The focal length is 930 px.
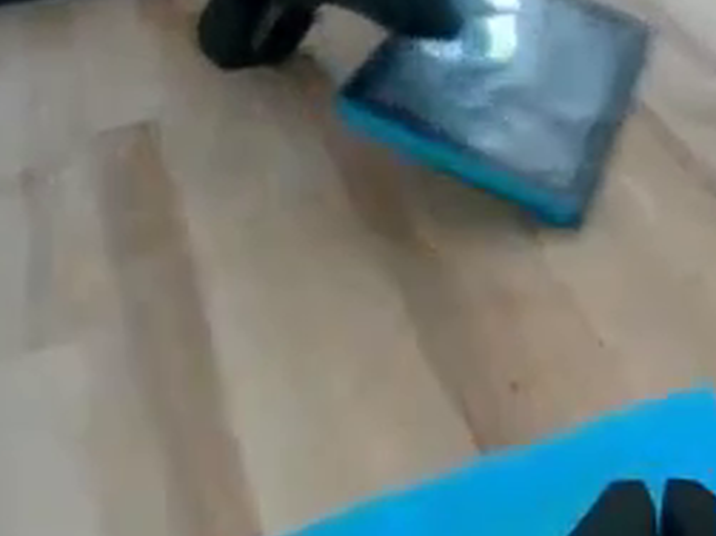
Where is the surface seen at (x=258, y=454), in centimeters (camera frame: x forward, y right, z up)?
(30.7, -3.1, -6.0)

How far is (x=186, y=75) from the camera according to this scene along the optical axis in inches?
21.51

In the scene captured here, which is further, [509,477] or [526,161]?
[526,161]

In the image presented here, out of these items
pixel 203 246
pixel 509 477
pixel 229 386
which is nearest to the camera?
pixel 509 477

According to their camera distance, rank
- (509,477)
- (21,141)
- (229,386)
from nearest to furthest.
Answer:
(509,477) → (229,386) → (21,141)

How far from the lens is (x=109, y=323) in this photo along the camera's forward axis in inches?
14.71

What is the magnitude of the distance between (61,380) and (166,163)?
146 mm

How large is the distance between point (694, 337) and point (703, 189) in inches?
3.80

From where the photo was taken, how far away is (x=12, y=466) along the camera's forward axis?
321 millimetres

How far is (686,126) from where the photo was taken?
1.396 feet

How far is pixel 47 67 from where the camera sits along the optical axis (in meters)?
0.57

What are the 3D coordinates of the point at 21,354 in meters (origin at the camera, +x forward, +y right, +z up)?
(0.366, -0.117, -0.033)

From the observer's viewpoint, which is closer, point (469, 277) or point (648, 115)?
point (469, 277)

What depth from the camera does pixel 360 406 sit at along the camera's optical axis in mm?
315

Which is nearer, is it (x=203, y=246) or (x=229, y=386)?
(x=229, y=386)

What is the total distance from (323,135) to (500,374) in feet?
0.64

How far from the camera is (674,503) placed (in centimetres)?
9.0

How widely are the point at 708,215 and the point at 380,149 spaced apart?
0.16 m

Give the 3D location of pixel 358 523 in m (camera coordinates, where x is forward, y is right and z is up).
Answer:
(0.266, 0.000, -0.073)

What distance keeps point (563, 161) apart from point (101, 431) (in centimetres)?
20.7

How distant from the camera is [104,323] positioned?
0.37 m

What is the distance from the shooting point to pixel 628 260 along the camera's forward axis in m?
0.35

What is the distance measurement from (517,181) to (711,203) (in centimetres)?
8.3
